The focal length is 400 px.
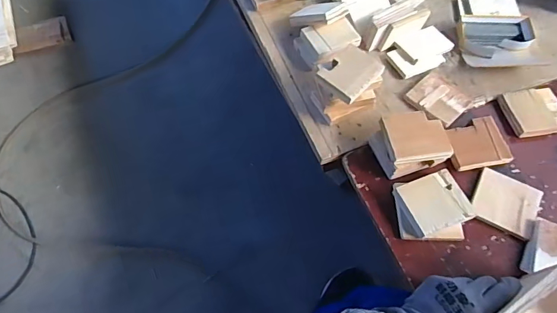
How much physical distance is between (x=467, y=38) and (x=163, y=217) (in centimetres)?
96.1

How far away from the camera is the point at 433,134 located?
658 mm

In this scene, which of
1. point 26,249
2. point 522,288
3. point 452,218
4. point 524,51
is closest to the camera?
point 522,288

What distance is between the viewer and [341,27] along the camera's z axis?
2.463ft

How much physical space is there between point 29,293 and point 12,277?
0.267ft

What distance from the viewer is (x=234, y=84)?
161.7 cm

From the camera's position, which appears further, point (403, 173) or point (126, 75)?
point (126, 75)

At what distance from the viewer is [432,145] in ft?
2.15

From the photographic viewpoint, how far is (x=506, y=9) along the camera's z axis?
2.665 feet

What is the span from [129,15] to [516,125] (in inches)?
60.40

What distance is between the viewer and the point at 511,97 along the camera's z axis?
0.74 metres

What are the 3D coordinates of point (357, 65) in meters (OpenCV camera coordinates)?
(0.126, -0.149, 0.675)

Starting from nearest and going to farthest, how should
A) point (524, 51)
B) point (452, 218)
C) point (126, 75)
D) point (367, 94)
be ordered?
point (452, 218) → point (367, 94) → point (524, 51) → point (126, 75)

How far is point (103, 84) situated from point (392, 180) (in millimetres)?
1225

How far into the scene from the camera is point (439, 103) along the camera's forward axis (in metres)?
0.73

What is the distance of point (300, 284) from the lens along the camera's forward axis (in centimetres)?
122.2

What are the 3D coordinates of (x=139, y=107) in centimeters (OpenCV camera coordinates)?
(-55.7, -19.7, 157.2)

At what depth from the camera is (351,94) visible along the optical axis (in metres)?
0.65

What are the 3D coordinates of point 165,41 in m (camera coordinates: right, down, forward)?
(-0.495, -0.501, 1.725)

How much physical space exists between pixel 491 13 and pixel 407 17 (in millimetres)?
197

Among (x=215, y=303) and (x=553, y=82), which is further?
(x=215, y=303)

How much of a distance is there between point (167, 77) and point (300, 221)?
0.81m

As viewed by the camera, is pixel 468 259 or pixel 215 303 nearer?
pixel 468 259
